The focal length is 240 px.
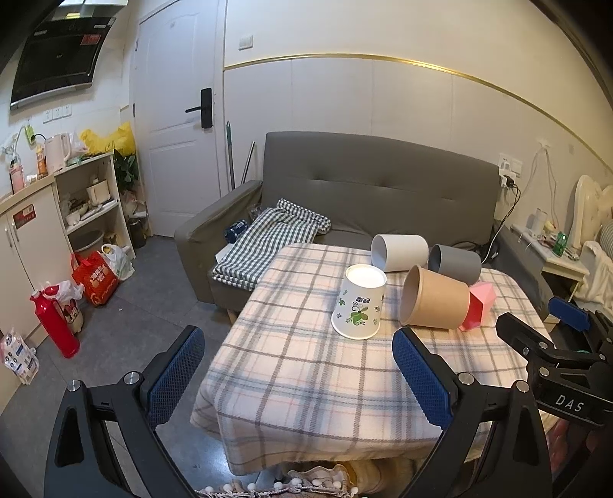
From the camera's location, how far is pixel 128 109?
121.7 cm

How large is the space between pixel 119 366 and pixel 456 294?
1154 mm

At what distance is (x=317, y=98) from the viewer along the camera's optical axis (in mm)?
946

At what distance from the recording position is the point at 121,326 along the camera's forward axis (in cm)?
91.8

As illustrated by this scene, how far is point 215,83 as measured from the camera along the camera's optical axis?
1014 millimetres

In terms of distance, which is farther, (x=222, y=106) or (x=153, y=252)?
(x=153, y=252)

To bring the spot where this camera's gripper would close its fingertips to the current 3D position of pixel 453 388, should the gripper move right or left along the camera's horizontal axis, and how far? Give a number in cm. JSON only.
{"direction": "right", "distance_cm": 5.3}

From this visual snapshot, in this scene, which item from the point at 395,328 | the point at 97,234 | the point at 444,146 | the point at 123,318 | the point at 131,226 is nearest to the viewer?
the point at 395,328

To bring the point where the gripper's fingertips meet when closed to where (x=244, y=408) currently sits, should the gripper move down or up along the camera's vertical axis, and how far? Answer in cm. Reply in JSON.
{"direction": "down", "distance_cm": 12.1}

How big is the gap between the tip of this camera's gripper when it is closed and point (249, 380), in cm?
16.3

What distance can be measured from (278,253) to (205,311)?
73.5 centimetres

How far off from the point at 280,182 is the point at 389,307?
905mm

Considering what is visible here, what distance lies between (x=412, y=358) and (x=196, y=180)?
159.1cm

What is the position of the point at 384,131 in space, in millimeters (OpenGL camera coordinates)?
(412, 620, -940)

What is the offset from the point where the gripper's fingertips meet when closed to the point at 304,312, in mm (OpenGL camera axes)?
(10, -40, -216)

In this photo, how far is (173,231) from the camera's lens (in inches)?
66.24

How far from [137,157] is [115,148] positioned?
1.013 ft

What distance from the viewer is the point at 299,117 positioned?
3.352 feet

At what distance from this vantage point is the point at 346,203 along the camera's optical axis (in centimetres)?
103.7

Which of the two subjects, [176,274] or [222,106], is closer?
[222,106]

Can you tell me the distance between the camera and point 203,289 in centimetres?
87.6

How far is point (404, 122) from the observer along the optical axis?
0.883m

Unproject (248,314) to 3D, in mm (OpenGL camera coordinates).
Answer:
(-74, -78, -339)

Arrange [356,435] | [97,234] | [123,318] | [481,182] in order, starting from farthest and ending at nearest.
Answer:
[97,234]
[123,318]
[481,182]
[356,435]

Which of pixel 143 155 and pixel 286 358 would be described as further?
pixel 143 155

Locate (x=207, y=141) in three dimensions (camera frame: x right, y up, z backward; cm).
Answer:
(-54.7, 73.6, -122.4)

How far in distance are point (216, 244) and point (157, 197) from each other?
1109mm
